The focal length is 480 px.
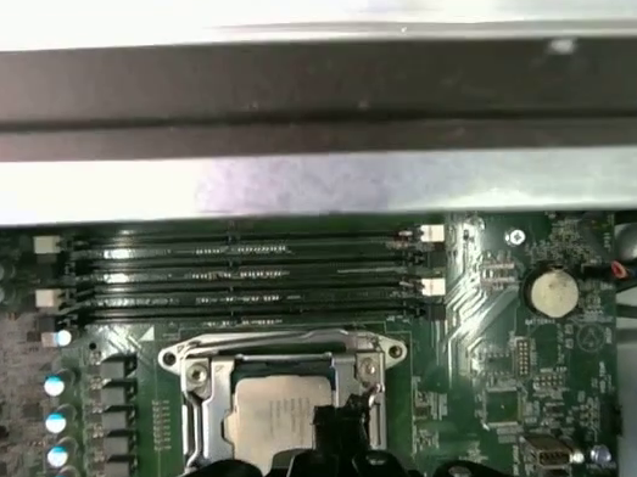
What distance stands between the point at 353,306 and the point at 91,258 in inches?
4.31

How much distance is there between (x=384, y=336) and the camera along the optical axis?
0.669 ft

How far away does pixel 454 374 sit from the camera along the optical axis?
206 mm

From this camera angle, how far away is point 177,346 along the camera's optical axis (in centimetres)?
20.0

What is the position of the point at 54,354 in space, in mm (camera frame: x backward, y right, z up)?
(-198, -111, -49)

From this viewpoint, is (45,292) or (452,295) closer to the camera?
(45,292)

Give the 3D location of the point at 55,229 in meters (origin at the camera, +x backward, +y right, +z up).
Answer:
(-0.184, -0.102, 0.004)

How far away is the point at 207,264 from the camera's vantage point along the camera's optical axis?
199mm

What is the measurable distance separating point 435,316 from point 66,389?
15.2 cm

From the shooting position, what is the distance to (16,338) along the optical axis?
0.647 ft

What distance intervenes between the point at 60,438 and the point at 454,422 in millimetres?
167

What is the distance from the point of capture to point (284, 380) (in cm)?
19.5

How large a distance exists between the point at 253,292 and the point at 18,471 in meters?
0.125

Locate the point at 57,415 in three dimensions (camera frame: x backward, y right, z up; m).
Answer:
(-0.190, -0.105, -0.071)

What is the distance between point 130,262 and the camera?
0.197 m

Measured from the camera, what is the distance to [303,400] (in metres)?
0.195

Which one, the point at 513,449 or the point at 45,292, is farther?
the point at 513,449

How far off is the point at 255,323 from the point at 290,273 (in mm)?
25

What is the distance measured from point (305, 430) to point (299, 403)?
0.011 metres

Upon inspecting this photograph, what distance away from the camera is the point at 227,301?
0.200 meters
